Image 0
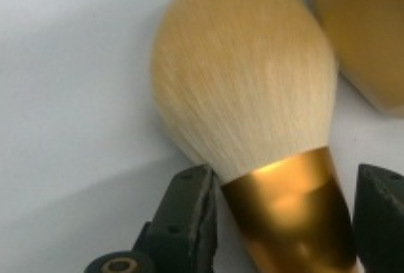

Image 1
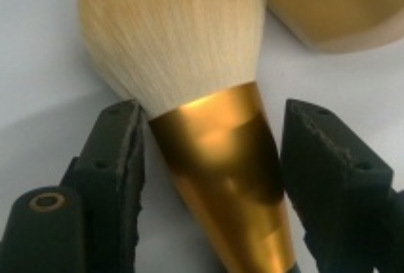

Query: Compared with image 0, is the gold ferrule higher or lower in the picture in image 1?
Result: higher
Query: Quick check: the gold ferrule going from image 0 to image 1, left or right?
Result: left
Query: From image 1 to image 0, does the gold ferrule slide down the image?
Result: yes
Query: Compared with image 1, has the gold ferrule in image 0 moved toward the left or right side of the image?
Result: right
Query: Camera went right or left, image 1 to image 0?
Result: left
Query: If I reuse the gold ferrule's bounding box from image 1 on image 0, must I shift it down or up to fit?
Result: down
